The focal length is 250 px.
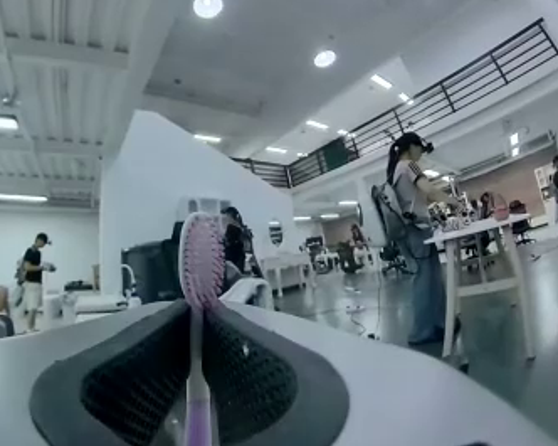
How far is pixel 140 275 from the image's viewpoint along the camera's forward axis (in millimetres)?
2373

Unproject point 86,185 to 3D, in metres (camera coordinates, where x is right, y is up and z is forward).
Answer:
(-3.567, 0.602, 3.799)

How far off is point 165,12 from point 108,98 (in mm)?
1443

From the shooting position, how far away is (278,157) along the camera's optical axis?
348.37 inches

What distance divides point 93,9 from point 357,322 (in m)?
3.655

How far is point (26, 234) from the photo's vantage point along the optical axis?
11.437 ft

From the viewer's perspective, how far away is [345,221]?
7.669 metres

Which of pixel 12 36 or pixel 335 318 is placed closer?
pixel 12 36

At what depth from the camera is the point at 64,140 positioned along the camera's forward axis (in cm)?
249.3

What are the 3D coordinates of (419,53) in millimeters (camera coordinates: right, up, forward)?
(3583, 3717, 5187)

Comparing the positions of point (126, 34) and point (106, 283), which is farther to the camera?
point (106, 283)

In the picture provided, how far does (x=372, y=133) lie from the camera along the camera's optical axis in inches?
251.77

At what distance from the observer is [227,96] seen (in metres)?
6.894

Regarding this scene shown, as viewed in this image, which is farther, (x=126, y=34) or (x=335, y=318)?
(x=335, y=318)

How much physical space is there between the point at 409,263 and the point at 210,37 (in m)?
5.638

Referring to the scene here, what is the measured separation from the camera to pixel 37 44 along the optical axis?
40.04 inches

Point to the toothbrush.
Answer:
[194,329]

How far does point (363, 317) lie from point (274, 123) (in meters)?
6.995
